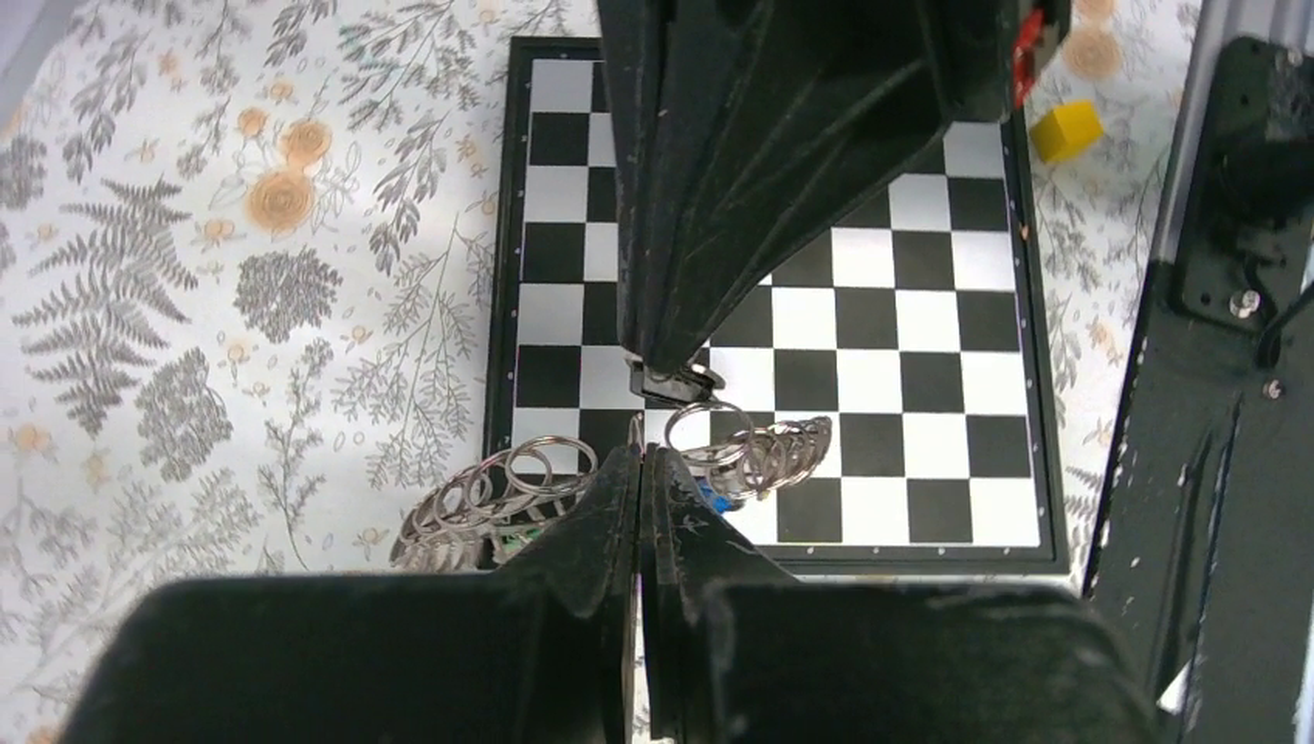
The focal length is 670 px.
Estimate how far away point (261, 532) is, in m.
0.368
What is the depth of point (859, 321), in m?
0.377
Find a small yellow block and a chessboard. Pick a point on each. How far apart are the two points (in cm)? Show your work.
Small yellow block: at (1065, 132), depth: about 39.9 cm
Chessboard: at (882, 337), depth: about 37.5 cm
Offset in the image plane: about 17.3 cm
Depth offset = 39.9 - 37.5 = 2.4 cm
Distance = sqrt(offset in the image plane^2 + depth offset^2) = sqrt(17.3^2 + 2.4^2) = 17.5 cm
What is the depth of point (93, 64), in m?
0.421
